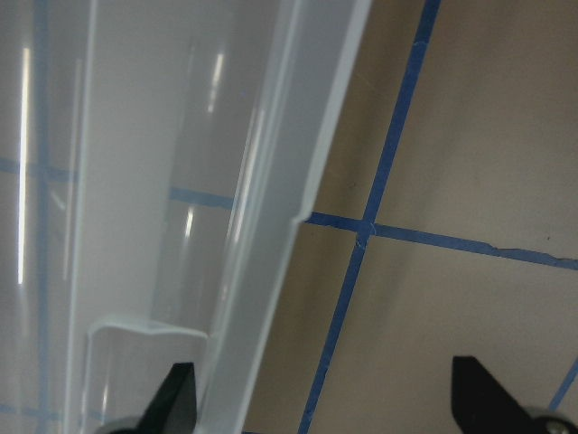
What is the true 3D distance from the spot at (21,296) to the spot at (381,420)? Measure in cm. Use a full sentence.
In the real scene, the spot at (21,296) and the spot at (381,420) are separated by 34.6 cm, point to point.

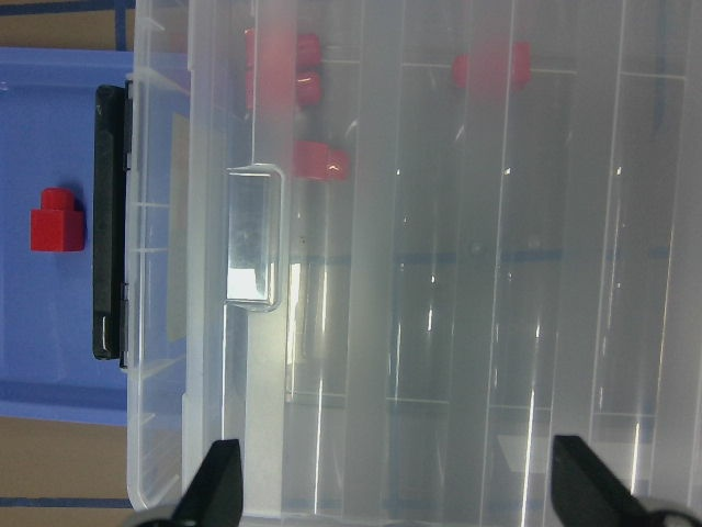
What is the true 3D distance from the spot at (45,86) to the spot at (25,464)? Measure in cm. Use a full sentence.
In the real scene, the spot at (45,86) and the spot at (25,464) are separated by 36.3 cm, point to point.

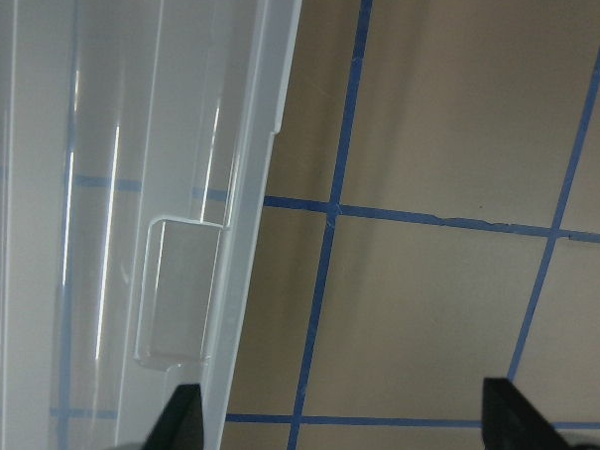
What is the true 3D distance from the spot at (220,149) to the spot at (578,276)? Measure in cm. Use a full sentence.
In the real scene, the spot at (220,149) and the spot at (578,276) are separated by 40.7 cm, point to point.

